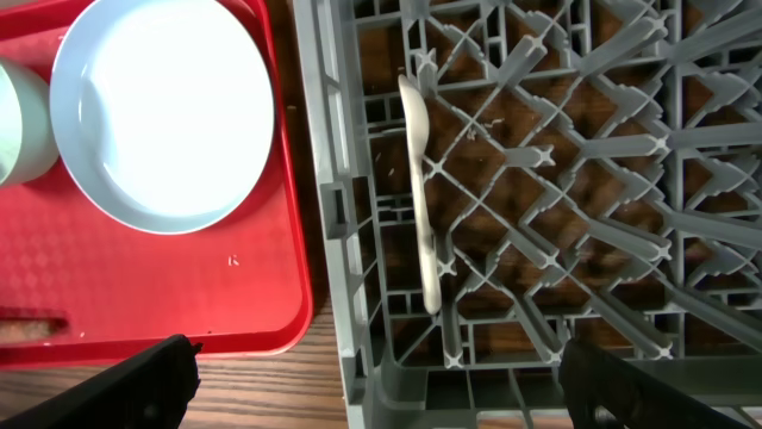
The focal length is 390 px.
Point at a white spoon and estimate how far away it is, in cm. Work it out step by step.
Position in the image: (419, 190)
Edges: (411, 81), (438, 311)
Size in pixels = √((438 - 411)² + (311 - 81)²) = 232 px
Real size ≈ 14.5 cm
Depth = focal length × real size / size in pixels = 390 × 14.5 / 232 = 24.4 cm
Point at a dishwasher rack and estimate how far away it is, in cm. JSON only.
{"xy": [356, 297], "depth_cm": 21.8}
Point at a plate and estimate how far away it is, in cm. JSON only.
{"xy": [167, 113], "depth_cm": 30.6}
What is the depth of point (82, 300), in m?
0.345
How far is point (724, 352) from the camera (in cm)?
26.2
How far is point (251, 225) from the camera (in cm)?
31.0
